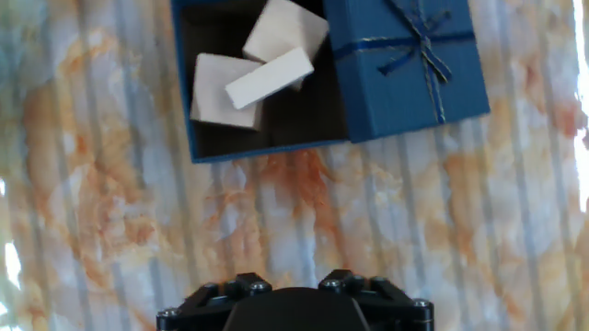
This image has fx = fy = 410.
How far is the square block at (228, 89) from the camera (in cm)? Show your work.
True span ≈ 6.2 cm
Edges: (224, 124), (232, 57)
Span in the image = √((232 − 224)² + (124 − 57)²) = 67 px
Depth = focal length × true span / span in the image = 410 × 6.2 / 67 = 37.9 cm
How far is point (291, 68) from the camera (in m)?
0.367
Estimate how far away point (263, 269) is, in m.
0.447
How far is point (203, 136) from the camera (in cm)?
41.6
